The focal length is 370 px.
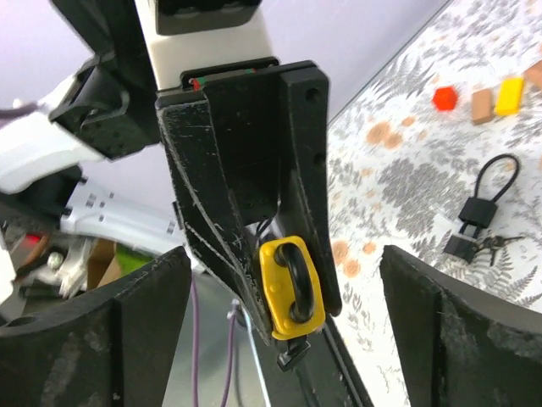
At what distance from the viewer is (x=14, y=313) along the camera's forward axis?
0.686 m

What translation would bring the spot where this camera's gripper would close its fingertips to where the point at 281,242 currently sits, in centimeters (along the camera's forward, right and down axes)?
(2.9, -0.1, -0.1)

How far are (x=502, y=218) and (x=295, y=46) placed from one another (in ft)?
1.635

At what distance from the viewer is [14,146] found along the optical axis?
346 millimetres

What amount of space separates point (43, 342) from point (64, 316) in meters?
0.017

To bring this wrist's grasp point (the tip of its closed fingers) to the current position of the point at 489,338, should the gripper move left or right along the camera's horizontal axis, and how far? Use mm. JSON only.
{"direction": "right", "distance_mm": 35}

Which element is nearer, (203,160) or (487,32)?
(203,160)

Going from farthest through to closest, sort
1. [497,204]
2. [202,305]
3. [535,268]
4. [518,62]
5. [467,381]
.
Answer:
[202,305], [518,62], [497,204], [535,268], [467,381]

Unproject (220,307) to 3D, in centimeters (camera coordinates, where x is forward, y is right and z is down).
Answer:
(70.3, -9.6, 19.9)

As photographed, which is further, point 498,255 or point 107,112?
point 498,255

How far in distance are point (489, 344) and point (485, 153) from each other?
1.532ft

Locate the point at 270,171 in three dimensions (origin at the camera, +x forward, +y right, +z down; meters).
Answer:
(0.208, 0.000, -0.018)

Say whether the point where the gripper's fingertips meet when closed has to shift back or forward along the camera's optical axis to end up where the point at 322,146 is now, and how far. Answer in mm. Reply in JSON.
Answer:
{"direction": "forward", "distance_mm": 34}

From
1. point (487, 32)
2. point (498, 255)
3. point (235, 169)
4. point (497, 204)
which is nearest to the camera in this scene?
point (235, 169)

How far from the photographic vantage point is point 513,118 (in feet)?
1.488

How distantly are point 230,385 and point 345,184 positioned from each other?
0.379 m

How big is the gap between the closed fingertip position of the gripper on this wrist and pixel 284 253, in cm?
1.9

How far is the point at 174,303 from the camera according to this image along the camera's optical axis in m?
0.129

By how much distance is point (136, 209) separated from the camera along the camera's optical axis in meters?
0.503

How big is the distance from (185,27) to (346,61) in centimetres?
66.9

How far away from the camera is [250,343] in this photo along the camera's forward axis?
0.600 meters

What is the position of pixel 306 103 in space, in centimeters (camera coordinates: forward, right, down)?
(17.2, 1.7, -4.7)

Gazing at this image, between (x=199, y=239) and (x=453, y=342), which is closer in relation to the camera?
(x=453, y=342)

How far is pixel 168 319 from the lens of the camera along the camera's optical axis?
12.2 centimetres

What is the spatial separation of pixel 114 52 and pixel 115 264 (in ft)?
2.418

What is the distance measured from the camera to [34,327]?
7.0cm

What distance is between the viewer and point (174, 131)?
156mm
